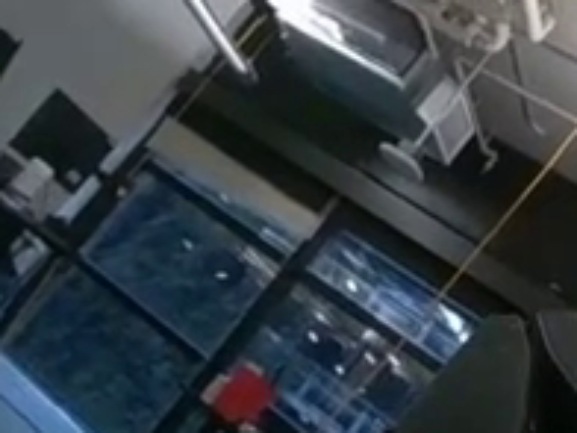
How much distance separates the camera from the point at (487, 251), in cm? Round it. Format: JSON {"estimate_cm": 434}
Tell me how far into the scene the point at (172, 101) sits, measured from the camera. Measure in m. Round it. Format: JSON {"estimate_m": 4.80}
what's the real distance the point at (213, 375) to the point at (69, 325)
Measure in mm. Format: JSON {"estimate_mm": 778}
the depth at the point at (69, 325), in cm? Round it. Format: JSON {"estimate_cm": 471}
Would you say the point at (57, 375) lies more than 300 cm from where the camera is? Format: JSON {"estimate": true}
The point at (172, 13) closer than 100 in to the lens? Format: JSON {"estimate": false}
